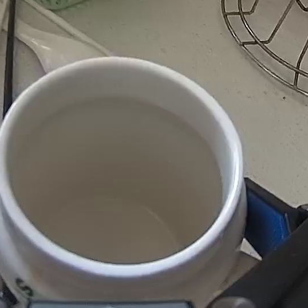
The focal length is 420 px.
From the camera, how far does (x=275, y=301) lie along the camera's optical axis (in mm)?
65

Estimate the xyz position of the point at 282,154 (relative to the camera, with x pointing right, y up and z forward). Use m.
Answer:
(0.083, -0.002, 0.267)

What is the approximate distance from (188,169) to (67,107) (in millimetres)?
42

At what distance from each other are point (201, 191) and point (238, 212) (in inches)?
1.12

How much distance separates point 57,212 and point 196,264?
0.07 metres

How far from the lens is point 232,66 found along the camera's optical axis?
0.30 m

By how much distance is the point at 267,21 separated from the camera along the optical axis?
32.9 cm

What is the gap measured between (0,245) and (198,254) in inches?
1.86

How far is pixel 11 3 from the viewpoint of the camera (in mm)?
293

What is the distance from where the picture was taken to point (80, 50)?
0.26 meters

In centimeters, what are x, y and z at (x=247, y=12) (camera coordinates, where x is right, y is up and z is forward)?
(7.8, 11.2, 32.4)

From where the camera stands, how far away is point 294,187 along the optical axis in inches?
10.10

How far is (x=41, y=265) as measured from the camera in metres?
0.09

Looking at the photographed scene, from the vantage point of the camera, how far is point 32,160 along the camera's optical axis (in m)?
0.12

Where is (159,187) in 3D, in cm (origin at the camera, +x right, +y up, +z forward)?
(0.2, -1.2, 14.6)

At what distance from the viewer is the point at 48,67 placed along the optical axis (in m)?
0.26

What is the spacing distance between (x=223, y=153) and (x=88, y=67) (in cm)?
4.5

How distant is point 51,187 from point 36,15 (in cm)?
20.4
